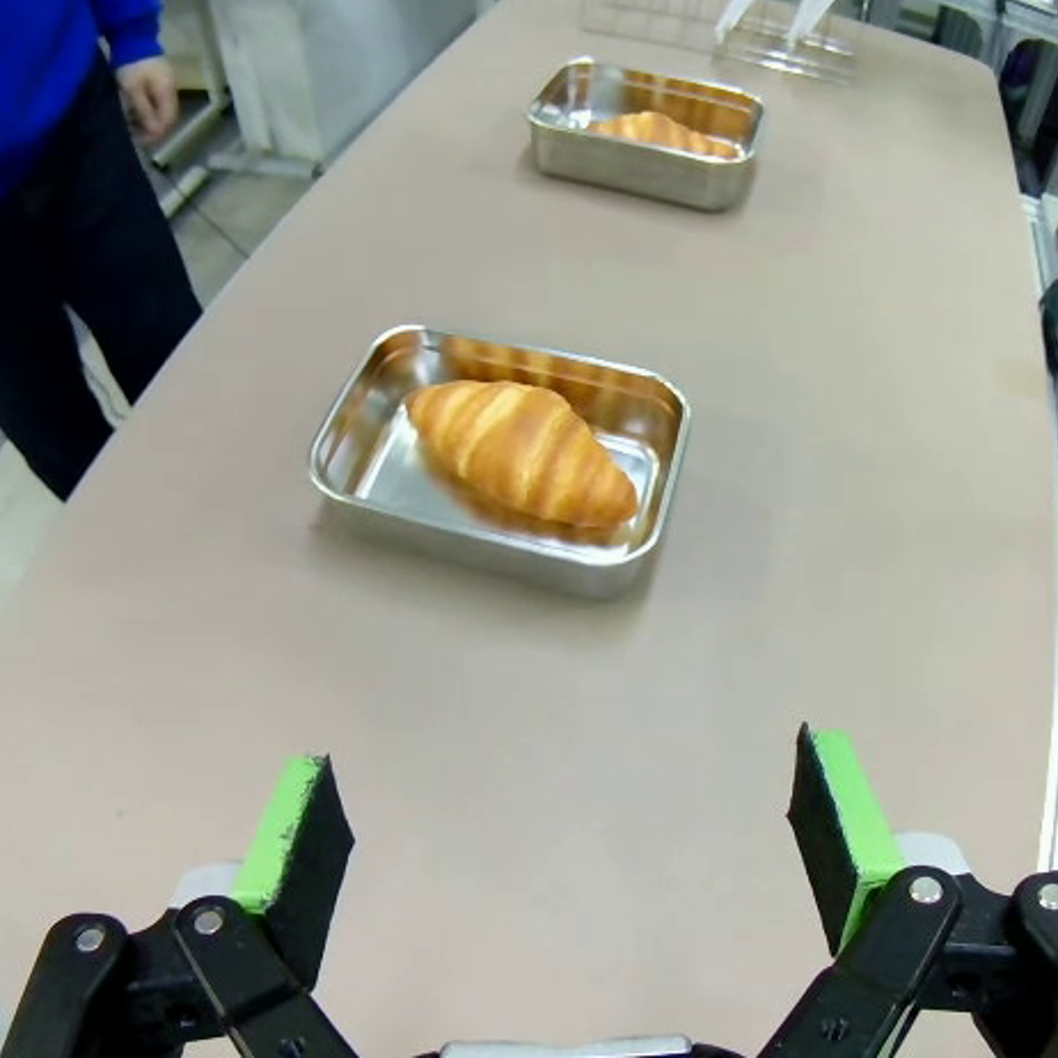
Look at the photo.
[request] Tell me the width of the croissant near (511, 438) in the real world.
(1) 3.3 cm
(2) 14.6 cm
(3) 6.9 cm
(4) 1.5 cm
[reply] (3) 6.9 cm
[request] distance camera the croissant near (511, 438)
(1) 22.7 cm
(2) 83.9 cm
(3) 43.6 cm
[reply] (3) 43.6 cm
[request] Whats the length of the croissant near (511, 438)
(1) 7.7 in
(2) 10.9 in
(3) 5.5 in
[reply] (3) 5.5 in
